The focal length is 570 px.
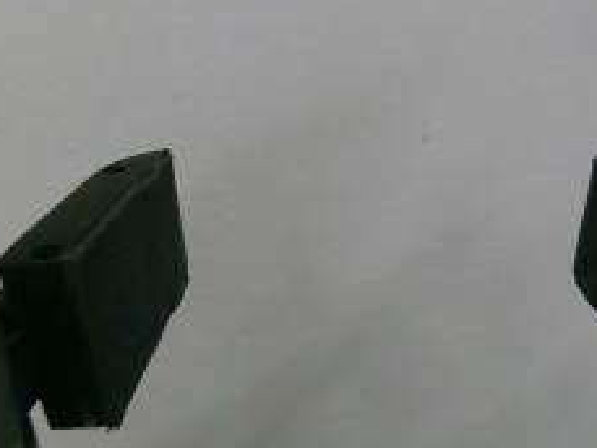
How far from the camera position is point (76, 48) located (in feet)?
0.70

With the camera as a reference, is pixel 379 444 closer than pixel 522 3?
Yes

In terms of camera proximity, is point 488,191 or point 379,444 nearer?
point 379,444

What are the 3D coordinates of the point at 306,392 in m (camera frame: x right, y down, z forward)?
(0.002, 0.044, 0.147)

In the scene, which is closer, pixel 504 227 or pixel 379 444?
pixel 379 444

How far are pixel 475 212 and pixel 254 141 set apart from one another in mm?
74

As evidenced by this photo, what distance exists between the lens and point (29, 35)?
21.8 cm

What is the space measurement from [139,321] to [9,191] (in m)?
0.12

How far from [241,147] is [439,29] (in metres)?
0.08

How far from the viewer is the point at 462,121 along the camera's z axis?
0.18 meters

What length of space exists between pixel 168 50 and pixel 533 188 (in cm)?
13.4

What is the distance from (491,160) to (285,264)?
2.84 inches

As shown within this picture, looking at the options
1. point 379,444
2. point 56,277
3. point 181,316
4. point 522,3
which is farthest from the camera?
point 522,3

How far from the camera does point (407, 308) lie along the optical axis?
0.15 m

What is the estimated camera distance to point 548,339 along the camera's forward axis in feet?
0.48

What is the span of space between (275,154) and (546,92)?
3.64 inches

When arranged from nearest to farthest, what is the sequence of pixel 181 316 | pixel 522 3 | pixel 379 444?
1. pixel 379 444
2. pixel 181 316
3. pixel 522 3

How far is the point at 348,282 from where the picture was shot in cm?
16.0

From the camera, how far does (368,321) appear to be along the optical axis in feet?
0.51

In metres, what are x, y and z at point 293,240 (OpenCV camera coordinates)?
(-0.001, 0.005, 0.168)

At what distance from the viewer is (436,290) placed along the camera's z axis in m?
0.16

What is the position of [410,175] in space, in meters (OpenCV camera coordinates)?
(0.035, -0.015, 0.174)

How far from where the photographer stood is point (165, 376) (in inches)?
6.02
